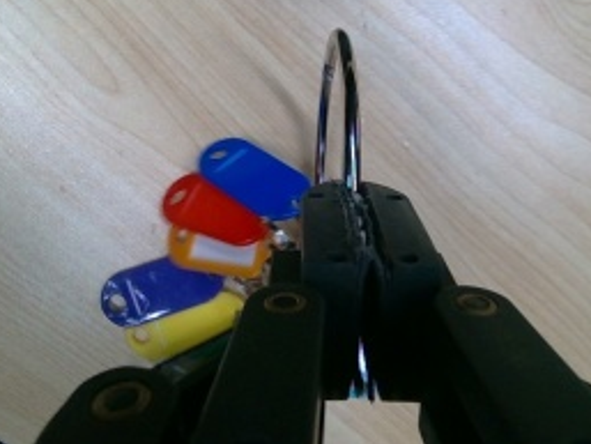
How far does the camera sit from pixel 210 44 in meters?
0.177

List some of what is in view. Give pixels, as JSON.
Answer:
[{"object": "metal key ring", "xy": [336, 104]}]

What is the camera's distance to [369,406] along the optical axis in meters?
0.223

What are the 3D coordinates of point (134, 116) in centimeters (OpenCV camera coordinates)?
(-5.8, -3.8, 17.9)

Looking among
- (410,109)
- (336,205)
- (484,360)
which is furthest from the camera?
(410,109)

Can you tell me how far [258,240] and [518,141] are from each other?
0.113m

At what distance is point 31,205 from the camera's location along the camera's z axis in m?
0.182

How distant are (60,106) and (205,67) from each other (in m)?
0.052

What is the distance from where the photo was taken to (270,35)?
179 mm

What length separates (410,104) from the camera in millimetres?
191

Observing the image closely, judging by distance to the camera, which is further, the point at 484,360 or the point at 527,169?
the point at 527,169

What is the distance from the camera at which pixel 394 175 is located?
19.7cm

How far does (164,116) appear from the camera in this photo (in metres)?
0.181

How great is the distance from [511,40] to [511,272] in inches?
3.80

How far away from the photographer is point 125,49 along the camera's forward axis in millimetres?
174

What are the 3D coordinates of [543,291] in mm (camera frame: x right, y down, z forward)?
(110, 30, 219)

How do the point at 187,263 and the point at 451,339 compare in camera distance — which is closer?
the point at 451,339

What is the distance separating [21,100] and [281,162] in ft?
0.303
